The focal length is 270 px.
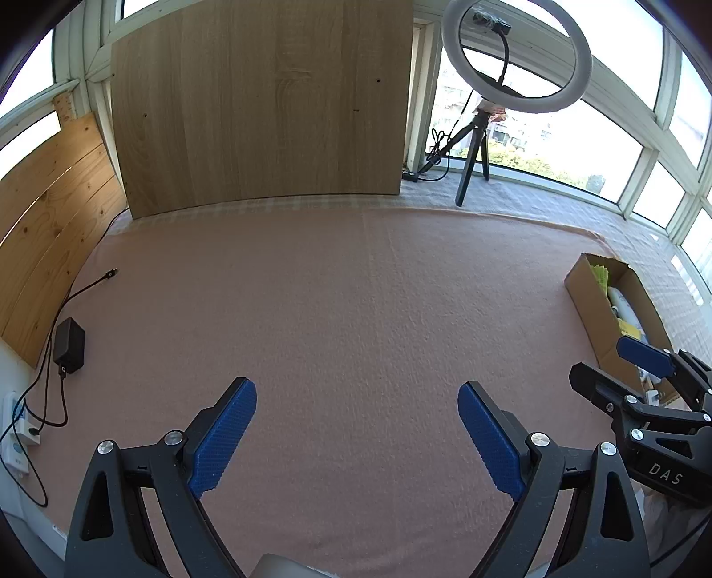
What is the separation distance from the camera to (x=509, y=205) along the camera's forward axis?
0.50m

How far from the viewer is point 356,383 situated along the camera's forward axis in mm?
251

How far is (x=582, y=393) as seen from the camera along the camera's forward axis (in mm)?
115

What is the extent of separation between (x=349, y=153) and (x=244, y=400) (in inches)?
16.79

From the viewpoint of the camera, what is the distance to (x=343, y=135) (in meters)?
0.39

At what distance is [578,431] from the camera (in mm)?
213

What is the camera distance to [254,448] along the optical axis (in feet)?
0.67

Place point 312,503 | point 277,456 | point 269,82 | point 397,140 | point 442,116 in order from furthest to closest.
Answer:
point 442,116, point 397,140, point 269,82, point 277,456, point 312,503

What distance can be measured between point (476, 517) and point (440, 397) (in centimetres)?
12.6

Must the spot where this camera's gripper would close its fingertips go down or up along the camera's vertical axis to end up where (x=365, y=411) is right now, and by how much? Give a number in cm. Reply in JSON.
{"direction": "down", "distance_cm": 6.2}

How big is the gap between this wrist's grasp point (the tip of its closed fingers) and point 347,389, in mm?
125

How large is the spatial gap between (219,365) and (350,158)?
1.222 feet

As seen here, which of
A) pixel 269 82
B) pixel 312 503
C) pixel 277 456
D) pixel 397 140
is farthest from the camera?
pixel 397 140

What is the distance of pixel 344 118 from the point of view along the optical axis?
0.37 m

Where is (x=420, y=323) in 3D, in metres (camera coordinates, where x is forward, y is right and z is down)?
(0.298, 0.070, 0.021)

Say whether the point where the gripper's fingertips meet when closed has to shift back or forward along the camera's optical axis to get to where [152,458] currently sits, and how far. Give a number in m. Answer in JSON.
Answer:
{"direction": "back", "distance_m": 0.077}

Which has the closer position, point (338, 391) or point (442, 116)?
point (338, 391)

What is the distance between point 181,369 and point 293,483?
0.17 m

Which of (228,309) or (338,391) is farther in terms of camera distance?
(228,309)

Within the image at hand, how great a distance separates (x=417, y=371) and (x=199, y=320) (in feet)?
0.82

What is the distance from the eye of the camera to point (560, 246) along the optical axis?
16.49 inches

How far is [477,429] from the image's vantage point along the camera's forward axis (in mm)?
90

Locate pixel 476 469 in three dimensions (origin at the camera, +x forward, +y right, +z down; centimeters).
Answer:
(20.0, 10.8, 15.1)

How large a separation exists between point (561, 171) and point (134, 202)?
3.626 ft

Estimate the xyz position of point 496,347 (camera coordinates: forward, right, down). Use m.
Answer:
(0.281, 0.158, 0.050)

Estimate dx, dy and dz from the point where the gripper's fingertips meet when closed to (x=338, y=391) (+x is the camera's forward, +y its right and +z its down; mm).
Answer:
(115, -18, 47)

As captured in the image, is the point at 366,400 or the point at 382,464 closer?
the point at 382,464
